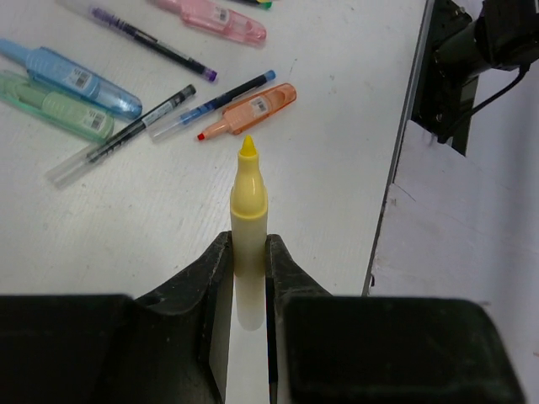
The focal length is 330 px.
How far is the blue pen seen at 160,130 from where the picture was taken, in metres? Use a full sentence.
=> The blue pen seen at 160,130 is at a depth of 0.28 metres.
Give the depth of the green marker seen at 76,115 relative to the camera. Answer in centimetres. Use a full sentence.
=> The estimated depth of the green marker seen at 76,115 from the camera is 25 centimetres.
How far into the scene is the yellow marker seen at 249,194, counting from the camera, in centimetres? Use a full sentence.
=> The yellow marker seen at 249,194 sits 12 centimetres from the camera.
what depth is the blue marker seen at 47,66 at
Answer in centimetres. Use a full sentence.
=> The blue marker seen at 47,66 is at a depth of 25 centimetres.
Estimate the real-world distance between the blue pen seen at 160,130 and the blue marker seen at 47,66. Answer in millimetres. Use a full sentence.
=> The straight-line distance between the blue pen seen at 160,130 and the blue marker seen at 47,66 is 93 millimetres.
